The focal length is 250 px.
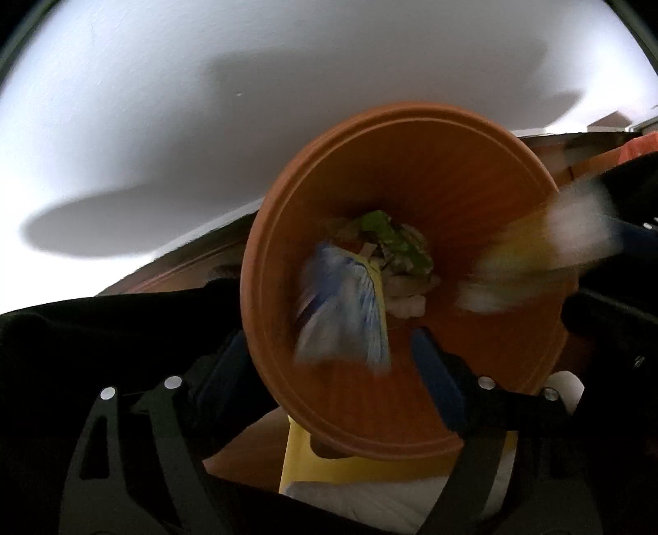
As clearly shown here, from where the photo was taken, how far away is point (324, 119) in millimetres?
159

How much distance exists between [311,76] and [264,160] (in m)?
0.087

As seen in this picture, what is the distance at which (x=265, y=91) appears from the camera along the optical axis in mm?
117

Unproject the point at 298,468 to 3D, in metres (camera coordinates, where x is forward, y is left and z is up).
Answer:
(0.226, 0.038, -0.235)

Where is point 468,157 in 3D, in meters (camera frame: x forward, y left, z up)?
(0.149, -0.098, 0.078)

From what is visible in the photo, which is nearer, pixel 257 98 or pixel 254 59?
pixel 254 59

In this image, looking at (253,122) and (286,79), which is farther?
(253,122)

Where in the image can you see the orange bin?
(411, 231)

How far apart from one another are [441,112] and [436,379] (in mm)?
140

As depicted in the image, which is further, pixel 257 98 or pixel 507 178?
pixel 507 178

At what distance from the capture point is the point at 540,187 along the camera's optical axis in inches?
4.96

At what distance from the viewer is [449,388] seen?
0.076 m

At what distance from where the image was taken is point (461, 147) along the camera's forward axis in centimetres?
14.2

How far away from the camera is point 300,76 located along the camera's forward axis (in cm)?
11.3

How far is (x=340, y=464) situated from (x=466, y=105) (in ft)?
1.235

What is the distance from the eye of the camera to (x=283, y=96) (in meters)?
0.126

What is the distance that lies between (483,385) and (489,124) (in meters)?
0.145

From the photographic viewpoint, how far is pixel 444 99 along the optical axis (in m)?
0.162
